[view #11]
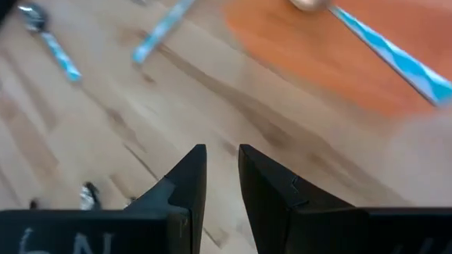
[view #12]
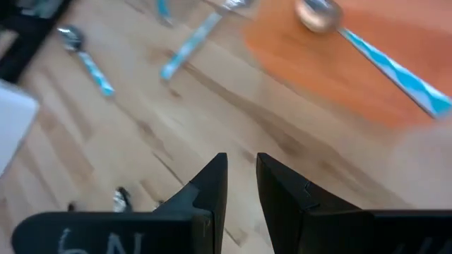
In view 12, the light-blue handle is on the right.
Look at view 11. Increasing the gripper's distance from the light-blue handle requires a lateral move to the left.
